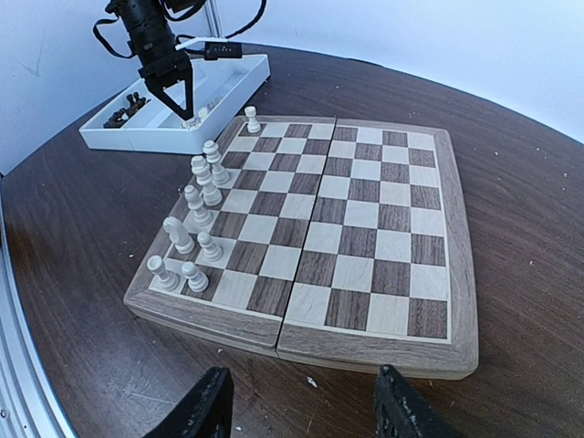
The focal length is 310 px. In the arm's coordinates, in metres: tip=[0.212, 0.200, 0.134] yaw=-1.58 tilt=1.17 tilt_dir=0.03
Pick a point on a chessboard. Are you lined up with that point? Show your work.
Chessboard: at (339, 228)
Going straight down, the gripper lands at: (319, 418)
Error right in the picture: about 0.025 m
Error up in the picture: about 0.149 m
Picture right, in the arm's axes = (cos(yaw), sin(yaw)) = (cos(-1.58), sin(-1.58)) = (-0.009, -1.000)
Picture up, in the arm's axes = (-sin(yaw), cos(yaw)) = (1.000, -0.009)
Move = error right * picture right + error up * picture up = 0.025 * (-0.009, -1.000) + 0.149 * (1.000, -0.009) = (0.149, -0.026) m
Goal = tip + move = (0.212, 0.200) + (0.149, -0.026) = (0.361, 0.174) m
Length of the move = sqrt(0.149^2 + (-0.026)^2) = 0.151 m
Lined up (within 0.02 m)? 0.151 >= 0.02, so no
